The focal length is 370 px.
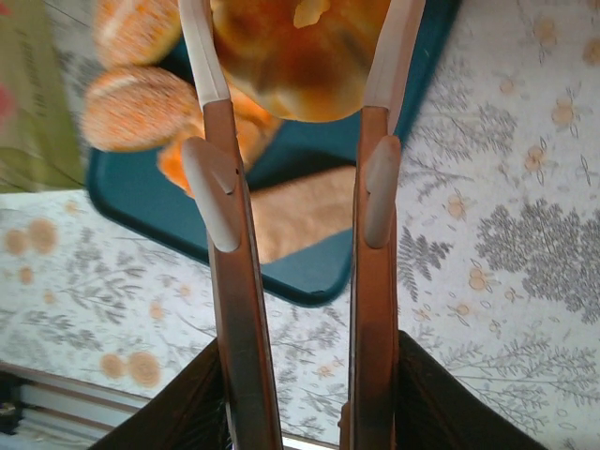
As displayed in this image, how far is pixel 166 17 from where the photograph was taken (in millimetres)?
268

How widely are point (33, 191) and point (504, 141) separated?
38.2 centimetres

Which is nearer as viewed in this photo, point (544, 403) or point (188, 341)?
point (544, 403)

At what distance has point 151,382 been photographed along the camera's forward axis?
0.376 meters

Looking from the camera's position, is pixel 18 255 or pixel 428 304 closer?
pixel 428 304

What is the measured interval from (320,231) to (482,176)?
0.419 ft

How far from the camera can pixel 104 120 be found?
0.281m

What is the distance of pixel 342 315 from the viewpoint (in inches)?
12.30

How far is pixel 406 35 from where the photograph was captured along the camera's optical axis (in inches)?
3.75

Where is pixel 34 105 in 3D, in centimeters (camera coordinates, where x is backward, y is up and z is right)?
(-32.6, 11.1, -24.1)

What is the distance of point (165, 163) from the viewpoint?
11.13 inches

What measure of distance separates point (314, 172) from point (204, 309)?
0.168 m

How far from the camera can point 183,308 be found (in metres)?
0.353

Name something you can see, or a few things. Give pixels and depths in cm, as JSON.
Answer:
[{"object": "roll", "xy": [300, 66], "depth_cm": 15.0}]

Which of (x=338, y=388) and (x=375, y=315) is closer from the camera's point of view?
(x=375, y=315)

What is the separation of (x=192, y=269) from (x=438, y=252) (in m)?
0.219

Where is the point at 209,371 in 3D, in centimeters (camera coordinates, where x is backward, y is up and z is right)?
(-7.2, -2.8, -1.8)

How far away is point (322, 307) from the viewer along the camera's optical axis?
12.47 inches
